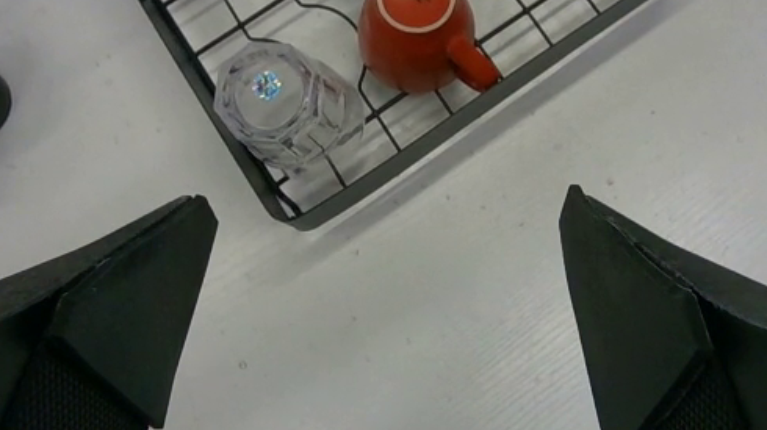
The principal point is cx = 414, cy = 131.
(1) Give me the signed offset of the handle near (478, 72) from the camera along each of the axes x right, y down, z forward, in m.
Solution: 0.032, -0.029, 0.305
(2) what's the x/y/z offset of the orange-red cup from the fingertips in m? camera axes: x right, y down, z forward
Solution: 0.009, -0.075, 0.141
